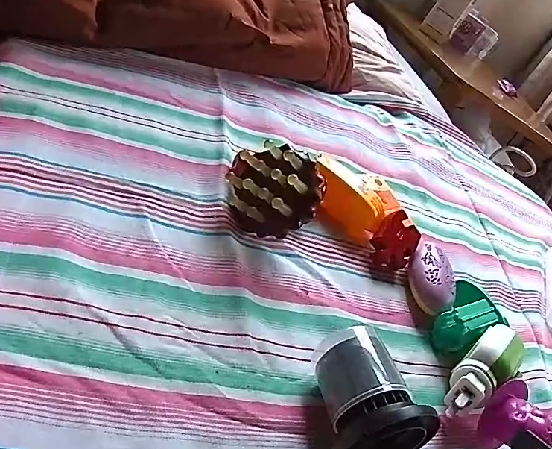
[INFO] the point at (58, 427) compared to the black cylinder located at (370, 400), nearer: the point at (58, 427)
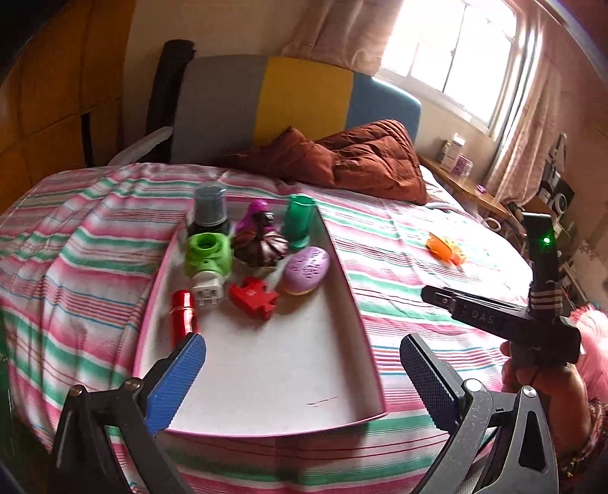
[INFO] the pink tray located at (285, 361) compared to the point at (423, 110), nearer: the pink tray located at (285, 361)
